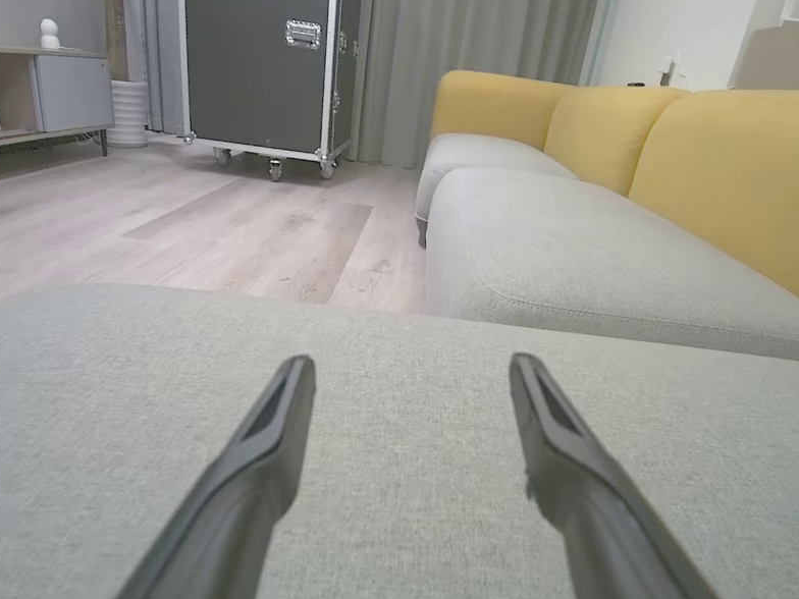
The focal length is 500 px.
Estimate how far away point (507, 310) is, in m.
0.62
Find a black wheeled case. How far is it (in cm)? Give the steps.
Position in the image: (262, 45)
Endpoints: (185, 61), (337, 61)
Size in pixels = 337 − 185 = 152 px
Physical size ≈ 71.2 cm
Distance = focal length × physical size / size in pixels = 500 × 71.2 / 152 = 234.2 cm
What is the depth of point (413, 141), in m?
3.45
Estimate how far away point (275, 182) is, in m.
2.49
